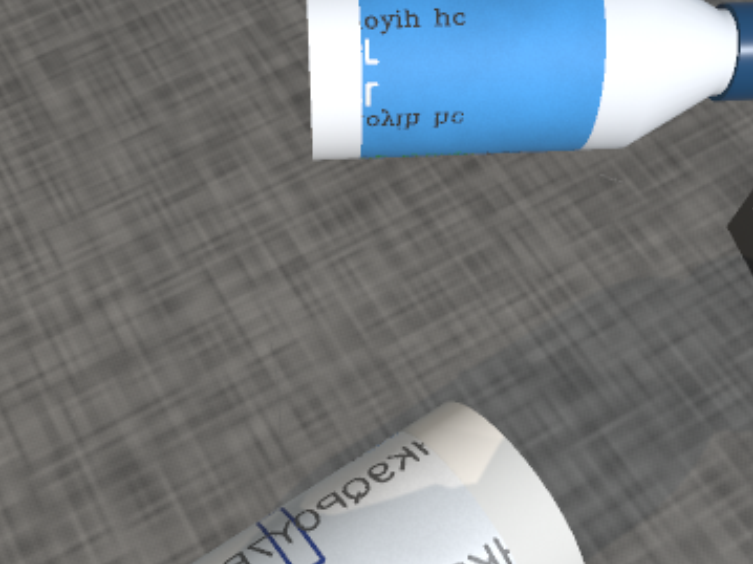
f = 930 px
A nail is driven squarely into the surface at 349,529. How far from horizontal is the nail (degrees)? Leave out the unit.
68

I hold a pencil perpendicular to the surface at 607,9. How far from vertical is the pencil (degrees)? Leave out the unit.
14

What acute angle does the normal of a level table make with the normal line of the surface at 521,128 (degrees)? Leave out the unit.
87

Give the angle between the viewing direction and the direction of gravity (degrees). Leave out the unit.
29

